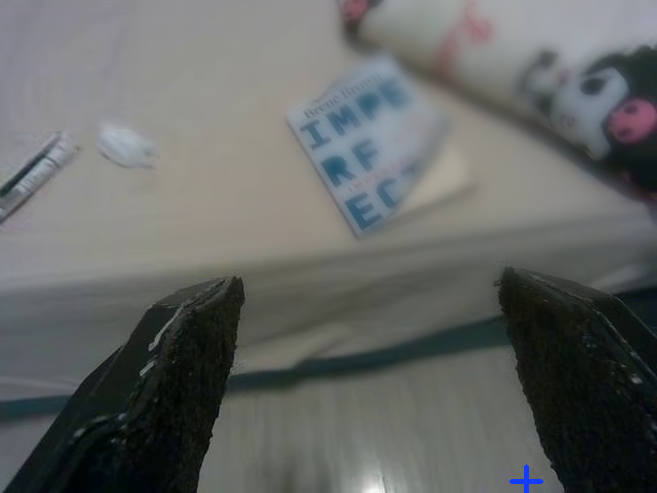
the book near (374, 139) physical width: 16.0 cm
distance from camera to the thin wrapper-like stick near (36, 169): 52.6 cm
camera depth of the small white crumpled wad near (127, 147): 54.1 cm
